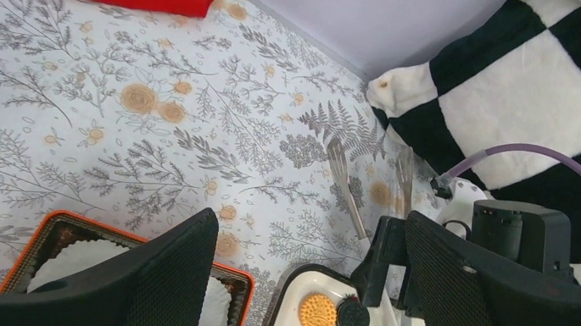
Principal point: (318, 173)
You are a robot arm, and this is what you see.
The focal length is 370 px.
[request] Along the camera's axes (x forward, y right, z up), how many centimeters is the golden cookie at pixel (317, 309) from the gripper's fingertips in x, in y, and in z? Make each value positive if it lies on that axis's positive side of the fingertips.
[reply] (29.4, 0.1, -14.7)
